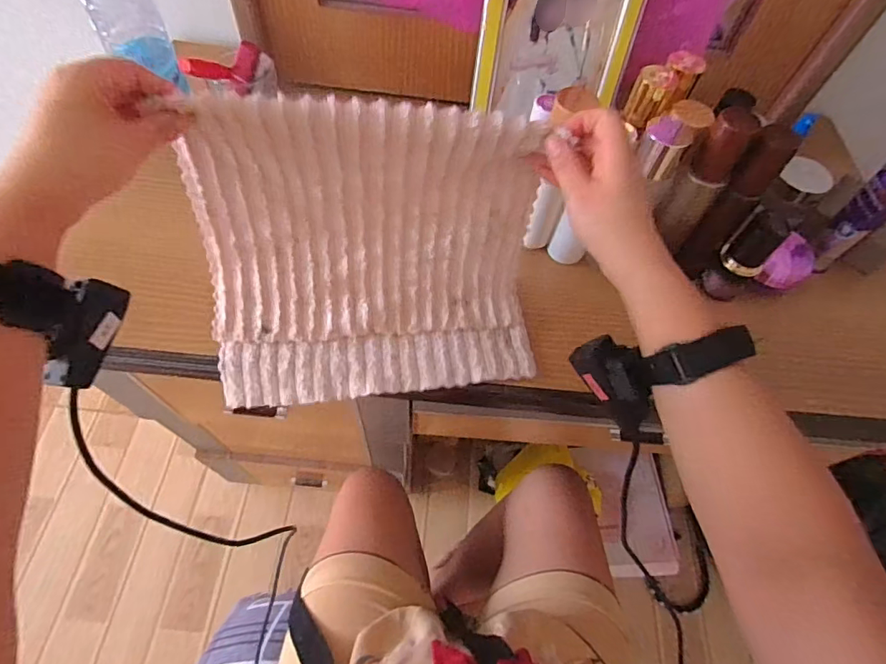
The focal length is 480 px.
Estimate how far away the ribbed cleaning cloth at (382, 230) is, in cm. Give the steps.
Endpoints: (181, 178), (537, 178)
True size ≈ 29.4 cm
Size in the image = 537 − 181 = 356 px
Distance = focal length × true size ÷ size in the image = 480 × 29.4 ÷ 356 = 39.6 cm
